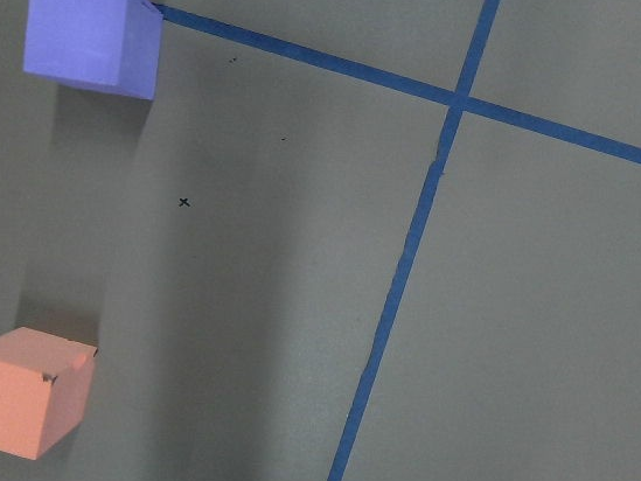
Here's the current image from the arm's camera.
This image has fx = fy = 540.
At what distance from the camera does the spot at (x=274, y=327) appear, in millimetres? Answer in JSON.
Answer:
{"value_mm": 401}
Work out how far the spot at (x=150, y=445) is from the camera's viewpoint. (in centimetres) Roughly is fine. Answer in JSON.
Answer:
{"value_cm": 42}
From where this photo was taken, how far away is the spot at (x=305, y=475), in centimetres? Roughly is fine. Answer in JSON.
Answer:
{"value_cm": 41}
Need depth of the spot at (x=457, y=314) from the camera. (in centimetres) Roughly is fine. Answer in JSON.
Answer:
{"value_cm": 39}
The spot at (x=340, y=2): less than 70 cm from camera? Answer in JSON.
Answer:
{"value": true}
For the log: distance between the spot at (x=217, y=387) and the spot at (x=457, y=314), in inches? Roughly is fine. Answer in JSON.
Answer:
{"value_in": 7}
